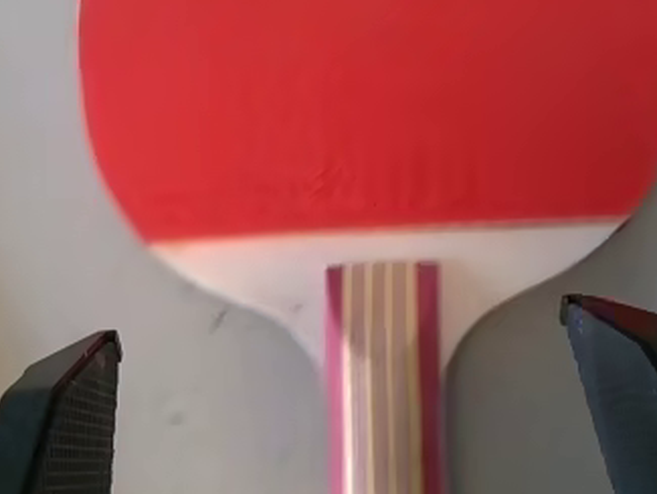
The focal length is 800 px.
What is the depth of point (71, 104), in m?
0.226
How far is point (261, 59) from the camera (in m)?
0.206
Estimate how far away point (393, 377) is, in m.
0.178
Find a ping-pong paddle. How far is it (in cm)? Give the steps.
Location: (389, 37)
Endpoints: (128, 217), (625, 217)
Apparent size = 625 - 128 = 497 px
True size ≈ 12.4 cm
Depth = focal length × true size / apparent size = 800 × 12.4 / 497 = 20.0 cm
